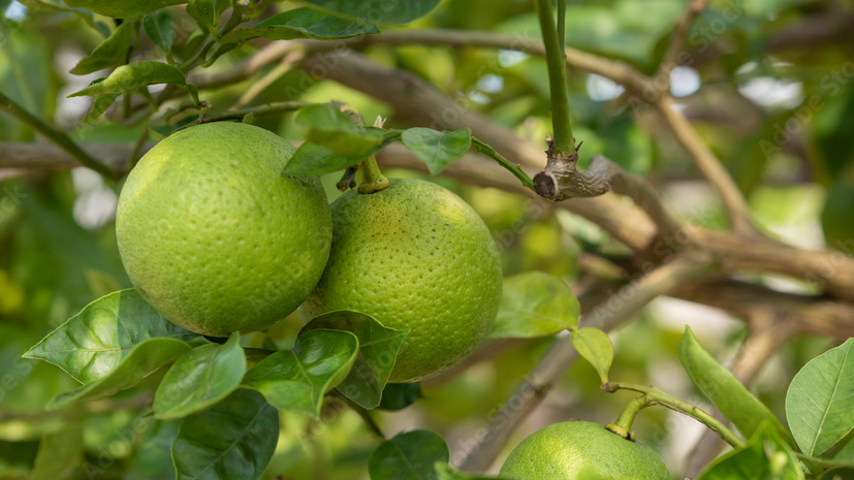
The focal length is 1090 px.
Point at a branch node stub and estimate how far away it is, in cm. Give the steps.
Pixel: (566, 178)
Edges: (541, 170), (608, 190)
Apparent size = √((608 - 541)² + (190 - 170)²) = 70 px
True size ≈ 2.1 cm
Distance from the camera = focal length · true size / apparent size = 1090 · 2.1 / 70 = 32.7 cm
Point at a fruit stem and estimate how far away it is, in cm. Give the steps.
Pixel: (676, 407)
Edges: (608, 382), (745, 442)
Apparent size = √((745 - 608)² + (442 - 382)²) = 150 px
True size ≈ 4.3 cm
Distance from the camera = focal length · true size / apparent size = 1090 · 4.3 / 150 = 31.2 cm
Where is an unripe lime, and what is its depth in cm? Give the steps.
Pixel: (223, 229)
Edges: (143, 157), (299, 301)
Apparent size = √((299 - 143)² + (301 - 157)²) = 212 px
True size ≈ 6.0 cm
Distance from the camera = focal length · true size / apparent size = 1090 · 6.0 / 212 = 30.8 cm
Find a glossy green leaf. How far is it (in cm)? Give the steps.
Pixel: (104, 334)
Edges: (26, 357), (195, 334)
Apparent size = √((195 - 26)² + (357 - 334)²) = 171 px
True size ≈ 5.1 cm
Distance from the camera = focal length · true size / apparent size = 1090 · 5.1 / 171 = 32.5 cm
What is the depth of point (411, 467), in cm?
35.2
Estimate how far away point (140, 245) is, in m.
0.306
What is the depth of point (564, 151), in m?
0.329
